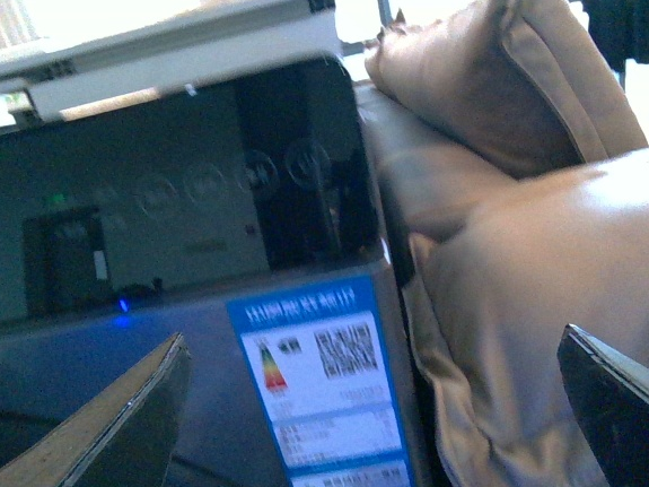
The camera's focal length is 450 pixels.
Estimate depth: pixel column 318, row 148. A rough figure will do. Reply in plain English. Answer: I'd estimate 21 cm.
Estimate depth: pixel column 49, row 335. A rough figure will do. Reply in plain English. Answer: I'd estimate 23 cm.
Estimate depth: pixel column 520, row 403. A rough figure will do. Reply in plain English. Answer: I'd estimate 24 cm.
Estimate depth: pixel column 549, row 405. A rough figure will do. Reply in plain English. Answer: I'd estimate 24 cm.
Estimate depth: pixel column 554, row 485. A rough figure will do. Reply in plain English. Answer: I'd estimate 23 cm.
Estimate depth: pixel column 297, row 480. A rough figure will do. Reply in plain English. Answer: I'd estimate 26 cm.
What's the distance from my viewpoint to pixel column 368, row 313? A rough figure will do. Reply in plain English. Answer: It's about 22 cm away.
